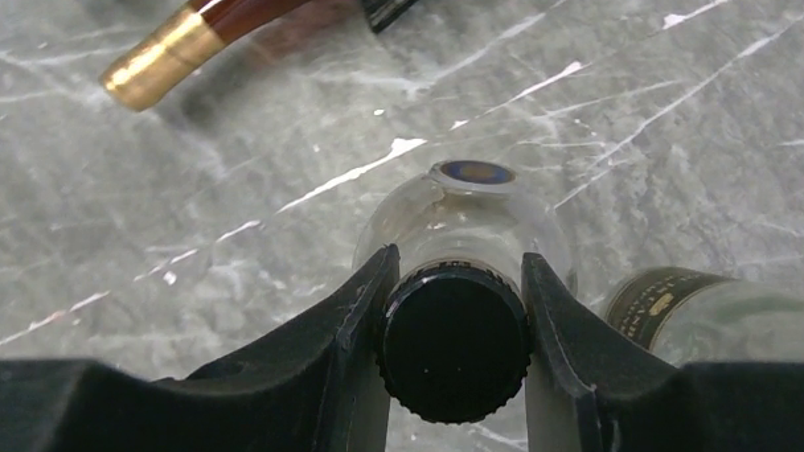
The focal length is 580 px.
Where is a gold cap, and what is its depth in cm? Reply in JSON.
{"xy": [183, 42], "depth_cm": 30.4}
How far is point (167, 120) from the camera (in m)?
0.354
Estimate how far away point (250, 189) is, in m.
0.354
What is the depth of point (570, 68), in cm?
37.0
